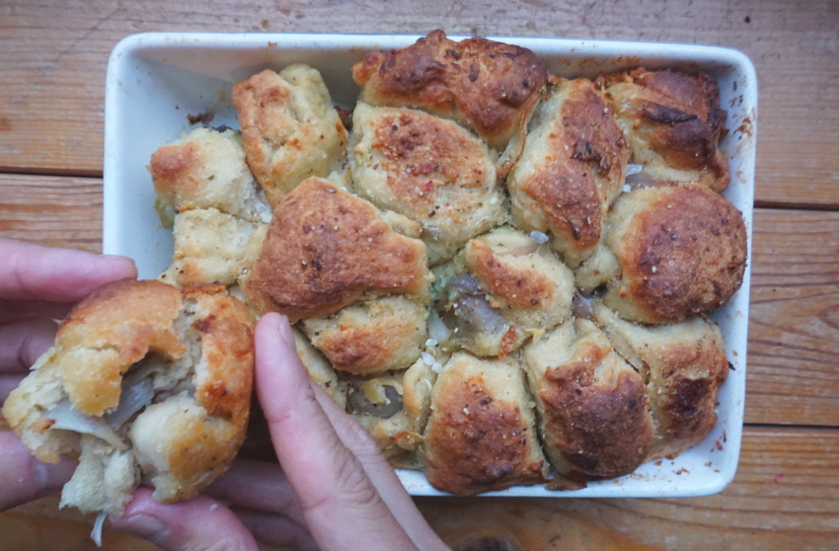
Measure the white ceramic baking dish for me, longest side. In meters, please. Round it. Answer: roughly 0.32 metres
Tell which is farther away: the white ceramic baking dish or the cooked onion slice @ (84, 424). Answer: the white ceramic baking dish
